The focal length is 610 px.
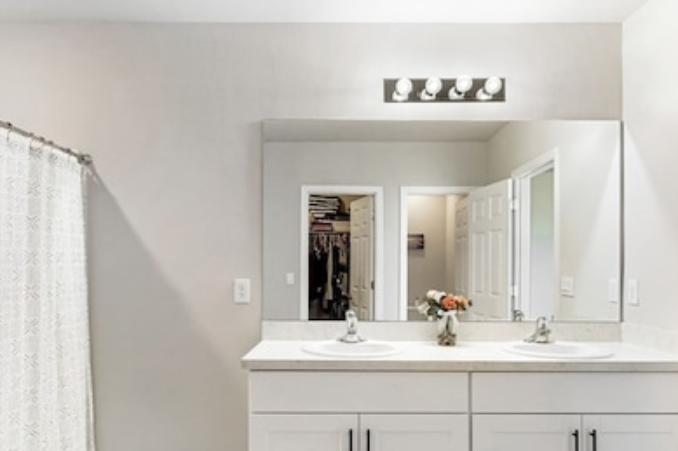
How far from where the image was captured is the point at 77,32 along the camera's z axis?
3035 mm

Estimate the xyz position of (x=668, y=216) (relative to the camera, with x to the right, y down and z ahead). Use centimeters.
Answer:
(137, -3, 256)

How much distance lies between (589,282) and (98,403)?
245cm

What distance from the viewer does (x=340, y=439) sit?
224 centimetres

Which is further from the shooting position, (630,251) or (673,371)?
(630,251)

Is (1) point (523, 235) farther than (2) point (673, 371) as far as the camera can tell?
Yes

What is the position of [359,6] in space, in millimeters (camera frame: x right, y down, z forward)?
(92, -985, 2846)

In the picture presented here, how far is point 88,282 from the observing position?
115 inches

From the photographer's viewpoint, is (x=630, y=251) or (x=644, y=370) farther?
(x=630, y=251)

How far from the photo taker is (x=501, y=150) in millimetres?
2961

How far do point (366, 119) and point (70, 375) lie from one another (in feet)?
5.97

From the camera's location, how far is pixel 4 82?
301 centimetres

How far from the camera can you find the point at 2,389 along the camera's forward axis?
2.16m

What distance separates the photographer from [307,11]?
2.91 m

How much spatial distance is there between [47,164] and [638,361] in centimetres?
250

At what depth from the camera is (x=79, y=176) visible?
286 centimetres

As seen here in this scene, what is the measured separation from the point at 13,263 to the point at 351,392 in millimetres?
1375

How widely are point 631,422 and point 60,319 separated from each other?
239cm

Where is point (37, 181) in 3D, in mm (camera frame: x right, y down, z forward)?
(-1234, -174, 2481)

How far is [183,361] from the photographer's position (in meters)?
2.91

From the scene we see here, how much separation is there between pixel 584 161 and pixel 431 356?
1292mm
